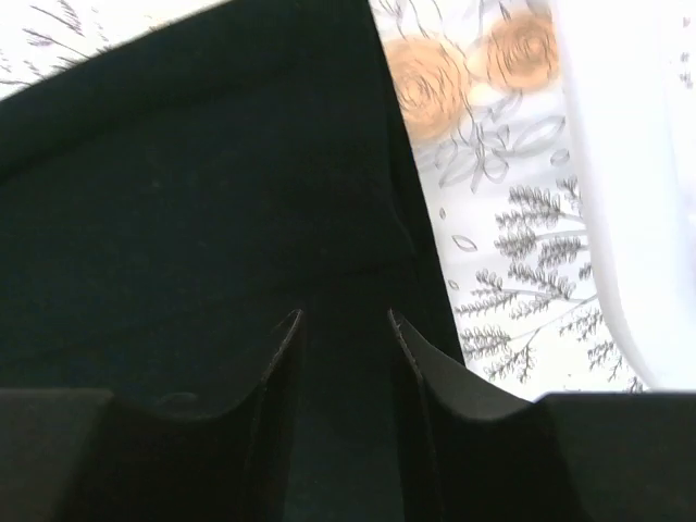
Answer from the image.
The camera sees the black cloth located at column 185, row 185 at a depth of 7.0 in.
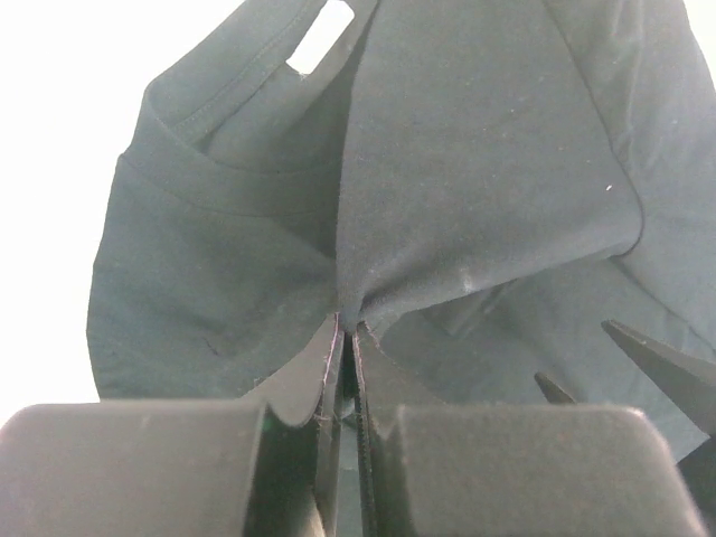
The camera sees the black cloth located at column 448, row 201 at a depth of 9.6 in.
